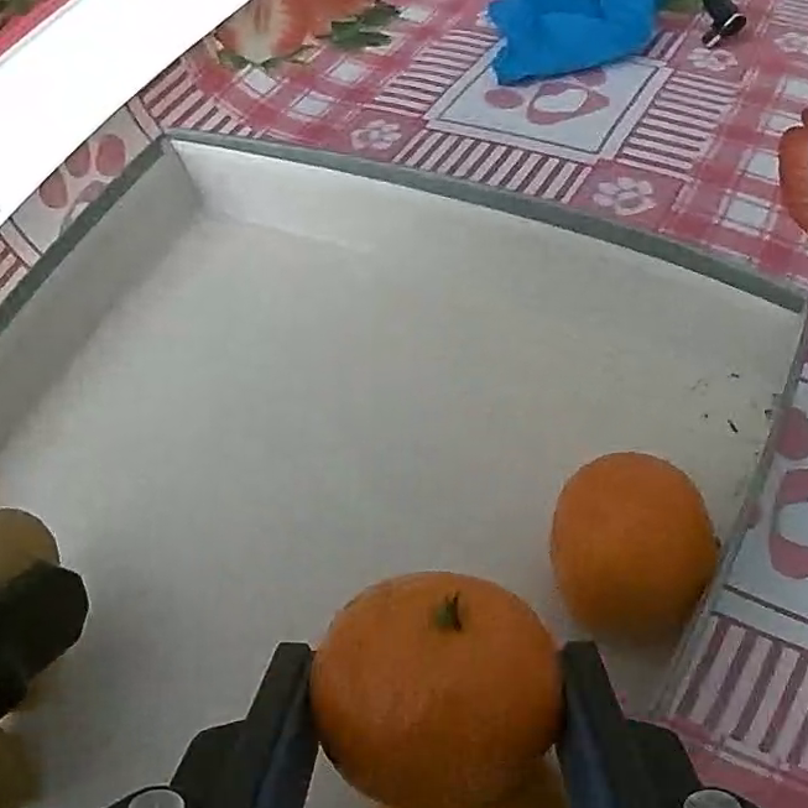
### how wide would u say the orange at pixel (x=632, y=546) is
0.03 m

### farther from camera: the orange at pixel (x=632, y=546) or the white tray at pixel (x=282, y=384)?
the white tray

